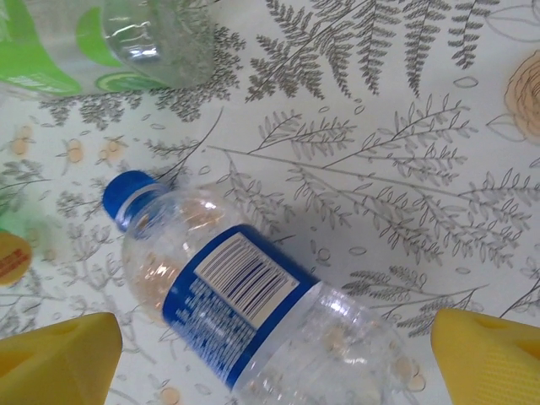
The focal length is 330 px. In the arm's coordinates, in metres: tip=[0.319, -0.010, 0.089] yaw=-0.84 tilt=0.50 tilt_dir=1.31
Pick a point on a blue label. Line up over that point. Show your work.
Blue label: at (245, 304)
Where the gripper would land: (296, 298)
Offset right in the picture ≈ -0.018 m
Offset up in the picture ≈ -0.001 m
Picture right, in the arm's axes = (cos(yaw), sin(yaw)) = (cos(-0.84), sin(-0.84)) = (0.667, -0.745)
Picture up, in the arm's axes = (-sin(yaw), cos(yaw)) = (0.745, 0.667)
Move = offset right × picture right + offset up × picture up = -0.018 × (0.667, -0.745) + (-0.001) × (0.745, 0.667) = (-0.013, 0.013) m
Target = tip + move = (0.319, -0.010) + (-0.013, 0.013) = (0.306, 0.003) m
Distance to move = √((-0.013)² + 0.013²) = 0.018 m
Already lined up (within 0.02 m)? 0.018 < 0.02, so yes
